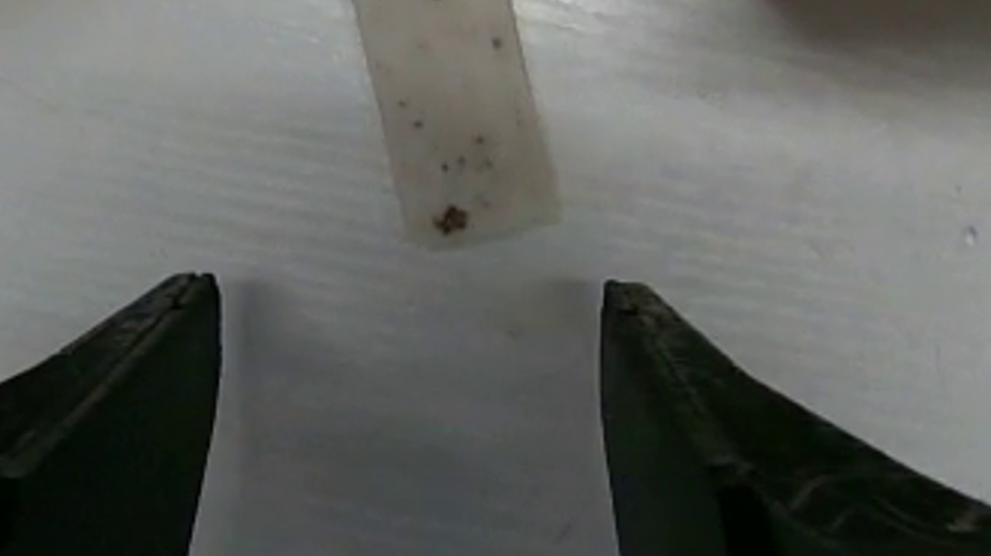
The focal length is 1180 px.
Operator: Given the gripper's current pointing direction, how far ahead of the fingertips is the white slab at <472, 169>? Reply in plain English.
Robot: Along the tool axis, the white slab at <472, 169> sits beyond the tool tip by 0.018 m.
